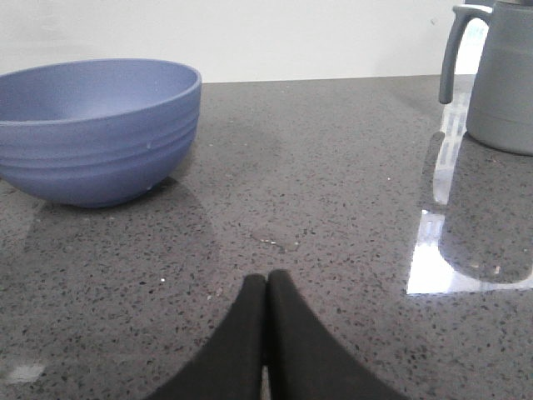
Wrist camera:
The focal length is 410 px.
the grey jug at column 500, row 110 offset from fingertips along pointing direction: 23.6 centimetres
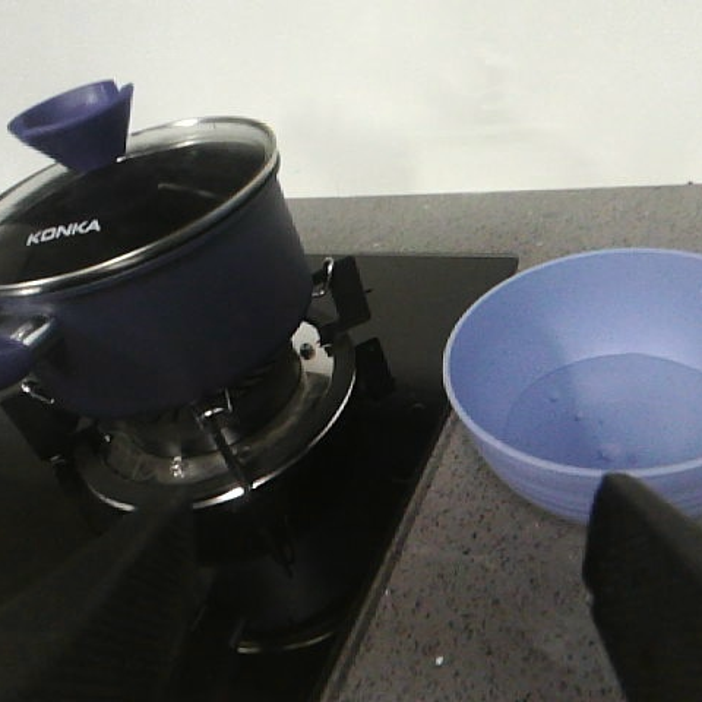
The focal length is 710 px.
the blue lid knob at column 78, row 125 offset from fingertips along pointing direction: 25.2 centimetres
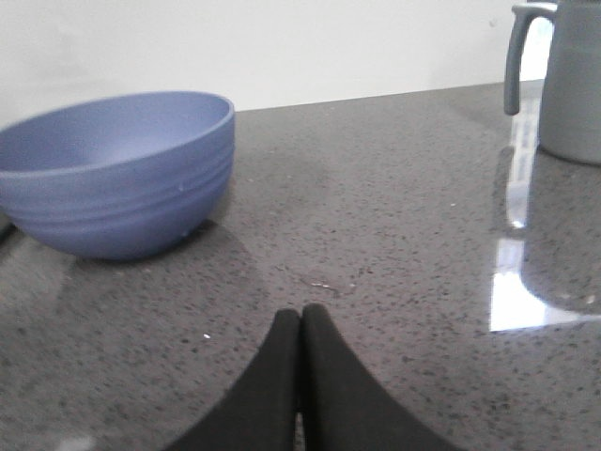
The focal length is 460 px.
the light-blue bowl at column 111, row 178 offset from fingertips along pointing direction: 10.9 centimetres
